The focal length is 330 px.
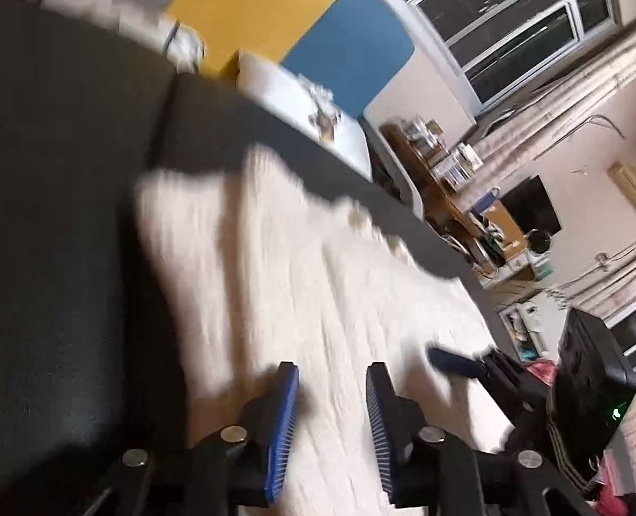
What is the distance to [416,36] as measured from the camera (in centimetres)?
117.6

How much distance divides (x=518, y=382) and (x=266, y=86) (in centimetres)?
83.3

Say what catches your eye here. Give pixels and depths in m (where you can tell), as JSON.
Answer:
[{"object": "cream knit sweater", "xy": [296, 295]}, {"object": "cluttered desk", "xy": [446, 201], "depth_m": 1.296}]

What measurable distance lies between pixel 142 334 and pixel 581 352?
0.838 ft

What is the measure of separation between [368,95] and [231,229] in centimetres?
107.0

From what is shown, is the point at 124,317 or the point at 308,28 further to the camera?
the point at 308,28

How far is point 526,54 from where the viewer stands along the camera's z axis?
134.6cm

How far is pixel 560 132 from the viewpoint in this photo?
144.3 cm

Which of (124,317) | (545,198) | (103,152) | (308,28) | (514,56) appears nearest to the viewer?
(124,317)

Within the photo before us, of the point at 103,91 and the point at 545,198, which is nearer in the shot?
the point at 103,91

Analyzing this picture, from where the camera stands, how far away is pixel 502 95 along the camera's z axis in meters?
1.58

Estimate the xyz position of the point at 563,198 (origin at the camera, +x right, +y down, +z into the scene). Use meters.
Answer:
(2.255, -0.603, 2.405)

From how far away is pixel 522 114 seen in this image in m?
1.49

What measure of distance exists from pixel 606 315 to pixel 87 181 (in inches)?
134.25

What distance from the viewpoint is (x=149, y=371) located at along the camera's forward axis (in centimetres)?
12.3

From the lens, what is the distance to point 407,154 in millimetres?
1430

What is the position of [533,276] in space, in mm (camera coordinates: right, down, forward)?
(2008, 141, 2600)

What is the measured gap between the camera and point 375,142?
1070 mm
